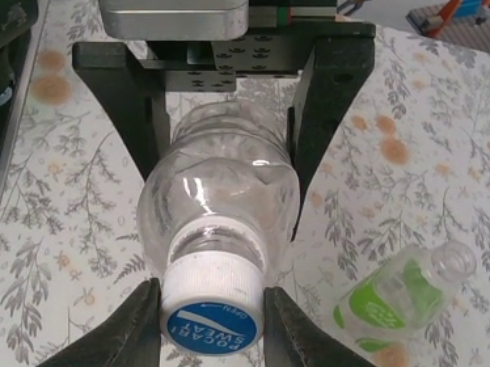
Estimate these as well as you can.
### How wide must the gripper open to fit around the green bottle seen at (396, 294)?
5.9 centimetres

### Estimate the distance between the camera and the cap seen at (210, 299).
Roughly 13.6 centimetres.

